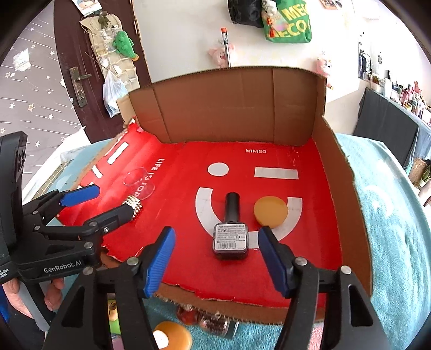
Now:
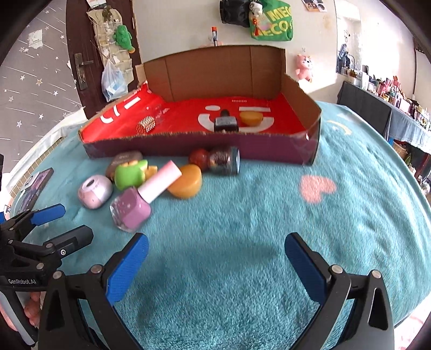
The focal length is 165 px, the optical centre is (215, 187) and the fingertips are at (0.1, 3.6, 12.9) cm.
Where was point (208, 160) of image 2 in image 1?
[199, 321]
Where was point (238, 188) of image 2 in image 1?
[233, 349]
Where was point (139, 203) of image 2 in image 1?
out of view
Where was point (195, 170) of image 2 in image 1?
[184, 337]
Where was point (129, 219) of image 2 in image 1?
out of view
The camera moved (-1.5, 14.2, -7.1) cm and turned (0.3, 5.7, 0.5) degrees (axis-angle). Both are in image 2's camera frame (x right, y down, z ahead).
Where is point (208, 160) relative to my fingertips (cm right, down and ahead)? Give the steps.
Same point in image 1: (199, 321)
Lens distortion: too large to triangulate
Depth by eye ≈ 17.2 cm
Right of the camera = (x - centre x) * depth / focal length = (208 - 215) * 17.2 / 165 = -0.7 cm
Down from the camera = (y - centre y) * depth / focal length = (160 - 187) * 17.2 / 165 = -2.8 cm
From the fingertips = (right, down, depth) - fingertips = (-0.7, -2.8, 17.2) - (0.1, 3.6, 12.9) = (-0.8, -6.4, 4.3) cm
Between the fingers? no
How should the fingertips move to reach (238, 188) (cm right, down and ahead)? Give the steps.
Same point in image 1: (233, 349)
Lens distortion: too large to triangulate
Depth by eye ≈ 16.2 cm
Right of the camera = (x - centre x) * depth / focal length = (238 - 215) * 16.2 / 165 = 2.3 cm
Down from the camera = (y - centre y) * depth / focal length = (188 - 187) * 16.2 / 165 = 0.1 cm
From the fingertips = (right, down, depth) - fingertips = (2.3, 0.1, 16.2) - (0.1, 3.6, 12.9) = (2.2, -3.5, 3.3) cm
Between the fingers? no
